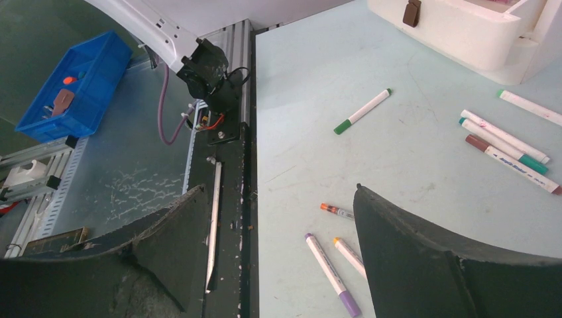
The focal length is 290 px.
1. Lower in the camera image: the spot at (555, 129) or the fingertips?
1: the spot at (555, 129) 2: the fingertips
2: the fingertips
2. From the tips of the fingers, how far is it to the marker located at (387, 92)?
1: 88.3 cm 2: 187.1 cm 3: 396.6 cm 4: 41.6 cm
4: 41.6 cm
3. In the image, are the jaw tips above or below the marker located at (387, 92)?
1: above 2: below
2: below
